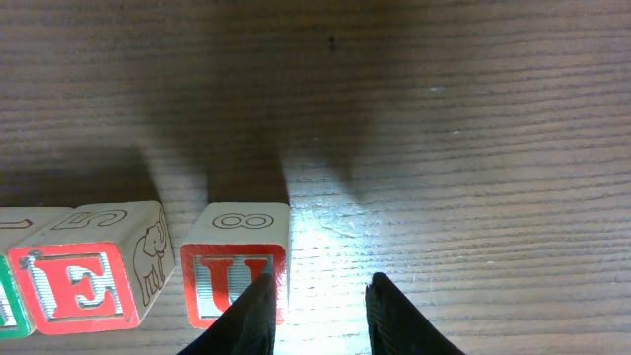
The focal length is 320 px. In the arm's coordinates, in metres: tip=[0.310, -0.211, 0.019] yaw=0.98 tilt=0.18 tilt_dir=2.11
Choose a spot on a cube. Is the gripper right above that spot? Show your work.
Cube: pixel (235, 247)
Where the gripper would land: (309, 242)
Error right in the picture ≈ -0.023 m
Error up in the picture ≈ 0.014 m
Picture right, in the arm's axes = (cos(yaw), sin(yaw)) = (cos(0.98), sin(0.98)) = (0.557, 0.830)
Picture up, in the arm's axes = (-sin(yaw), cos(yaw)) = (-0.830, 0.557)
Move = error right × picture right + error up × picture up = -0.023 × (0.557, 0.830) + 0.014 × (-0.830, 0.557) = (-0.024, -0.011) m
Target = tip + move = (0.310, -0.211) + (-0.024, -0.011) = (0.286, -0.222) m
Length of the move = √((-0.024)² + (-0.011)²) = 0.026 m
Lined up (within 0.02 m)? 0.026 ≥ 0.02, so no
